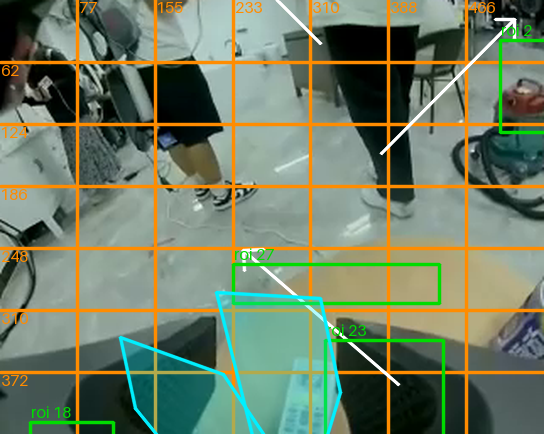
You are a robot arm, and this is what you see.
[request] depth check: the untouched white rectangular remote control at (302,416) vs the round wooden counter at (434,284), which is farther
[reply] the round wooden counter
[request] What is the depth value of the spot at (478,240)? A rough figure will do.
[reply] about 85cm
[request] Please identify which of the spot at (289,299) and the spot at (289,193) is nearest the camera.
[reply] the spot at (289,299)
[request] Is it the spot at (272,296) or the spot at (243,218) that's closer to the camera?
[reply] the spot at (272,296)
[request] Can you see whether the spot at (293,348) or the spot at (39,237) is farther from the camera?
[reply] the spot at (39,237)
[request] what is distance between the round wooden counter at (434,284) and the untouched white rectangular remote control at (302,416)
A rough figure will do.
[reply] about 26cm
